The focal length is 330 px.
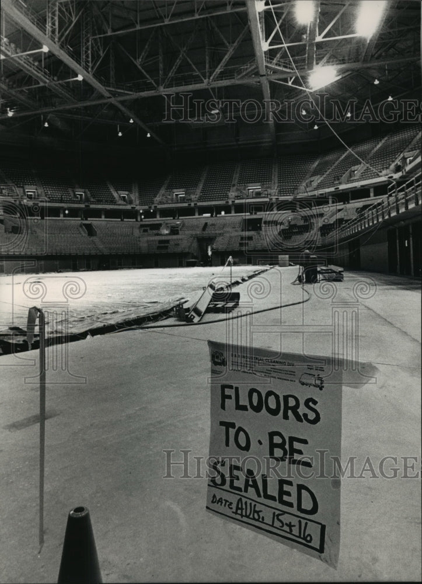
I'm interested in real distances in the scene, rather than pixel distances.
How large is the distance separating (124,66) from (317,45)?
14494mm

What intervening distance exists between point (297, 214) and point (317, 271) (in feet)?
78.3

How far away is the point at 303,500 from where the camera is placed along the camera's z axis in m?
0.95

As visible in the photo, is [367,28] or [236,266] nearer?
[367,28]

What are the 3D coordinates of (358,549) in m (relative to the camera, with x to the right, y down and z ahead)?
(0.45, 0.78, 0.99)

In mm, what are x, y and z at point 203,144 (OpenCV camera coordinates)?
(-762, -16039, 35500)

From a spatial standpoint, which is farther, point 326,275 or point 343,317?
point 326,275

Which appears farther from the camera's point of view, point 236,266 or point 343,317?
point 236,266

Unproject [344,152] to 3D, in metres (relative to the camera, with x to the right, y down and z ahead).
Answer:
(12.40, -12.92, 30.27)

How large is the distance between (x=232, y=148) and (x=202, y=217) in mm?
8830

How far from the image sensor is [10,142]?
101ft

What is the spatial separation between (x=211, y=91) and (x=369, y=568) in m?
28.6

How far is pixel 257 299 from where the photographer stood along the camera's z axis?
6.08m

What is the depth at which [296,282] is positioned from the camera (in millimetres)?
8609

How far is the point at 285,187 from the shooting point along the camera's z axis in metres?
32.5

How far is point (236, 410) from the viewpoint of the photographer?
41.5 inches

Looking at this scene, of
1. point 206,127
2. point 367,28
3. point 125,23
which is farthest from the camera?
point 206,127

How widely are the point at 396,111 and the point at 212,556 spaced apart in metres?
30.1

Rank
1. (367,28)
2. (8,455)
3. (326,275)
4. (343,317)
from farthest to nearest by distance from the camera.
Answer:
1. (367,28)
2. (326,275)
3. (343,317)
4. (8,455)

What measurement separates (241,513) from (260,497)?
0.33 feet

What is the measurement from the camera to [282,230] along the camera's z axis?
101 feet

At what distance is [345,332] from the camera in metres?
3.10

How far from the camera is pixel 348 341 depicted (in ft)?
8.60
